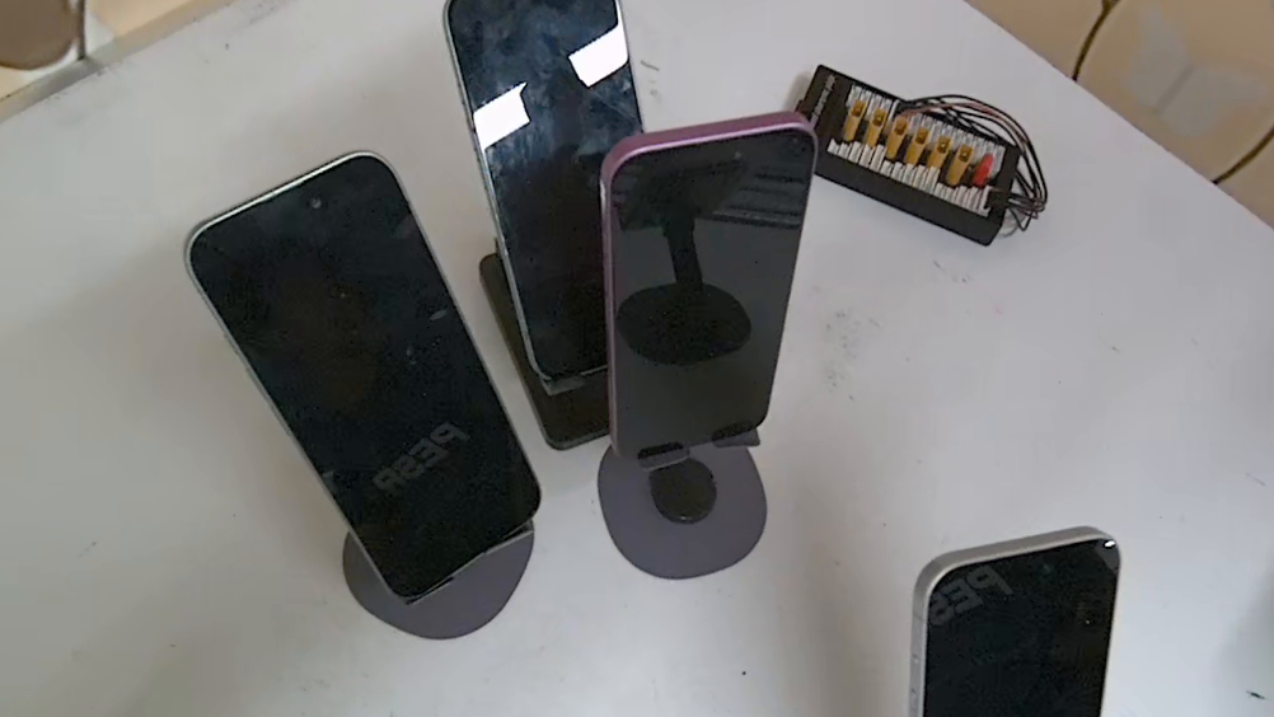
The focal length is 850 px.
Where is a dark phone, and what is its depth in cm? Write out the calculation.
Location: (312, 267)
Opposite edges: (276, 190), (464, 566)
Apparent size = √((464 − 276)² + (566 − 190)²) = 420 px
True size ≈ 14.5 cm
Depth = focal length × true size / apparent size = 850 × 14.5 / 420 = 29.3 cm
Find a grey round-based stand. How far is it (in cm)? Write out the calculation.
Location: (684, 516)
Opposite edges: (603, 514), (766, 510)
Apparent size = √((766 − 603)² + (514 − 510)²) = 163 px
True size ≈ 8.1 cm
Depth = focal length × true size / apparent size = 850 × 8.1 / 163 = 42.2 cm
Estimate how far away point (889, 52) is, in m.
0.585
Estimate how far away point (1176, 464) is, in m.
0.476
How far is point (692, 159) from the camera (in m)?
0.264
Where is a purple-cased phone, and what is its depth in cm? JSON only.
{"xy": [702, 188], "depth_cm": 27.4}
